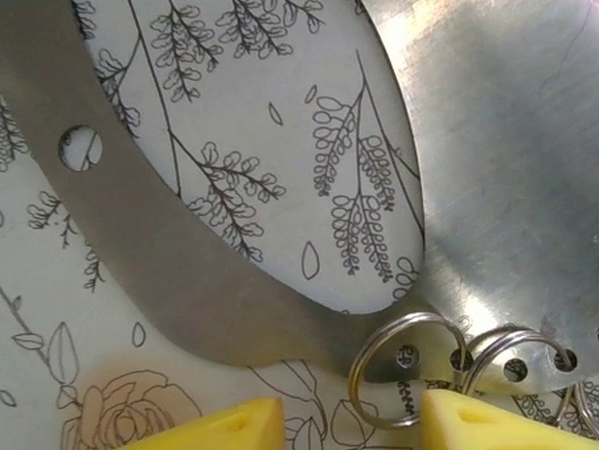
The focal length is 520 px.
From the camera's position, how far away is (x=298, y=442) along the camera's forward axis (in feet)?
0.322

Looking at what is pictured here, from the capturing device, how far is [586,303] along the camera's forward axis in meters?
0.091

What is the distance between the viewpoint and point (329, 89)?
0.101 metres

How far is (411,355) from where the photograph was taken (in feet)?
0.311

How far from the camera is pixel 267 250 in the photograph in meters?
0.101

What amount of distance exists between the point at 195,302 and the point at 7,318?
0.039 m

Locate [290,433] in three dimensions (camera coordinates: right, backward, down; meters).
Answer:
(-0.002, -0.098, 0.040)

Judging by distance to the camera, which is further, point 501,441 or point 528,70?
point 528,70

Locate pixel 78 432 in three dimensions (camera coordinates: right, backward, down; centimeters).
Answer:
(-4.4, -10.5, 4.1)

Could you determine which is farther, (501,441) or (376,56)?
(376,56)

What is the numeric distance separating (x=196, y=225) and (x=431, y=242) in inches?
1.80

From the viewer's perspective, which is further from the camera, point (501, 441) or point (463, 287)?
point (463, 287)

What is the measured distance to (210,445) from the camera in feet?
0.242

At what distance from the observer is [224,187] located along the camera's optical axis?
0.103 metres

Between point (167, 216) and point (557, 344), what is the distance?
0.078 meters

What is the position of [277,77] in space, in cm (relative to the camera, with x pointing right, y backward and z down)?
(-0.4, -10.2, -2.9)

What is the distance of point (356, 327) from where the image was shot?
0.318 feet

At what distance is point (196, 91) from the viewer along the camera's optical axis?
0.105 m

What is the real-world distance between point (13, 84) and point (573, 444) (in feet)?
0.395

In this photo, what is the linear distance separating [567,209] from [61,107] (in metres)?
0.102
